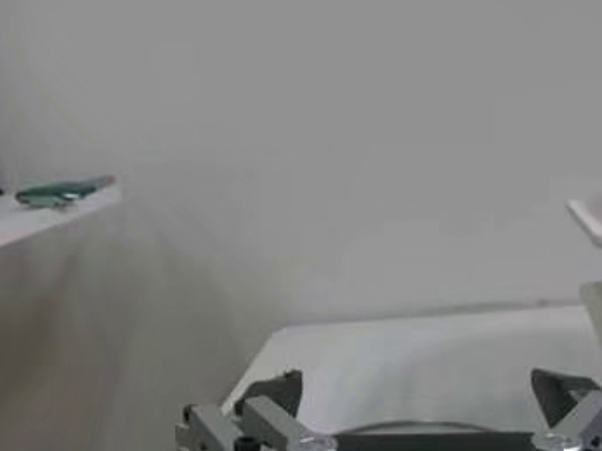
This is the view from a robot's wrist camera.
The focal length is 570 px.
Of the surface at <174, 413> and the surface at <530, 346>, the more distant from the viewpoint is the surface at <174, 413>.
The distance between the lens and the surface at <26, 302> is 84 cm.
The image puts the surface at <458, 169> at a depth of 63 cm.
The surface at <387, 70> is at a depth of 62 cm.
